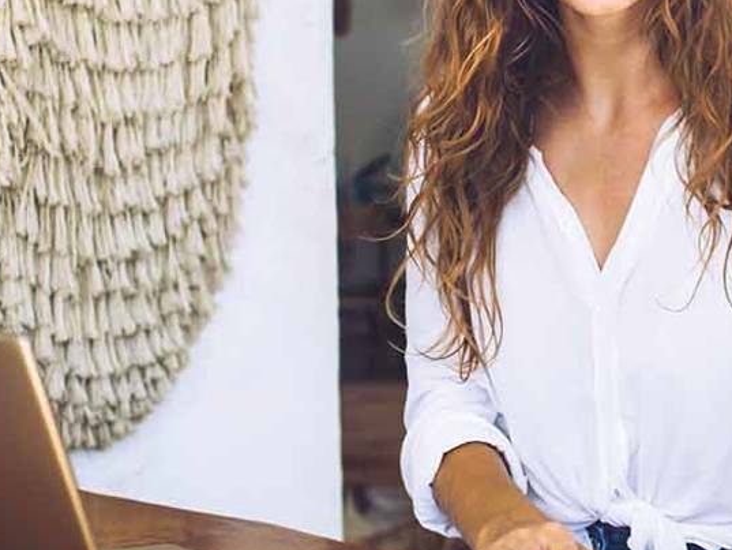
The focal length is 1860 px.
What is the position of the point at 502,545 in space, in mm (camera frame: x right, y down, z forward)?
(102, 202, 1402)

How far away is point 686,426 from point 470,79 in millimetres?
385

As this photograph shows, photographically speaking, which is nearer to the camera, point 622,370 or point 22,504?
point 22,504

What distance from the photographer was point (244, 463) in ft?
7.74

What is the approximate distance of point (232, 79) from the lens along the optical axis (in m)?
2.25

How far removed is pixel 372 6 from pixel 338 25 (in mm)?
3106

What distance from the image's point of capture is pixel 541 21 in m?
1.79

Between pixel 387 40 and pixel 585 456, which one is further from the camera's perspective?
pixel 387 40

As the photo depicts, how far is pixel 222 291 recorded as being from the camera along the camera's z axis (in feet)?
7.54

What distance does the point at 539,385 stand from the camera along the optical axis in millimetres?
1695

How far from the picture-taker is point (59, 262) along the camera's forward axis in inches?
80.6

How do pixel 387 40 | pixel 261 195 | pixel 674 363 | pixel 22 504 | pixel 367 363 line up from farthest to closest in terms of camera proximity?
pixel 387 40
pixel 367 363
pixel 261 195
pixel 674 363
pixel 22 504

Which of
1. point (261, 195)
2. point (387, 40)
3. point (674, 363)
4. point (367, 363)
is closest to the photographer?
point (674, 363)

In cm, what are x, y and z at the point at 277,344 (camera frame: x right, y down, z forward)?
(-11, 9, 238)

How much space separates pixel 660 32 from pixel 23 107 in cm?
68

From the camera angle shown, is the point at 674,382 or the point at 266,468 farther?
the point at 266,468

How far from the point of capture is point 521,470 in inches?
68.1

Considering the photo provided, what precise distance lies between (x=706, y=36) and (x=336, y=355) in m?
1.00

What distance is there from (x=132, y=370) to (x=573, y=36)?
70cm

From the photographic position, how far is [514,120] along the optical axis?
175 centimetres

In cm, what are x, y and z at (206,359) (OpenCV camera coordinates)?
(-19, 10, 229)

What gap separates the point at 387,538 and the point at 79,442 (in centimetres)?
319

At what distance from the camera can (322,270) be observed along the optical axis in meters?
2.43
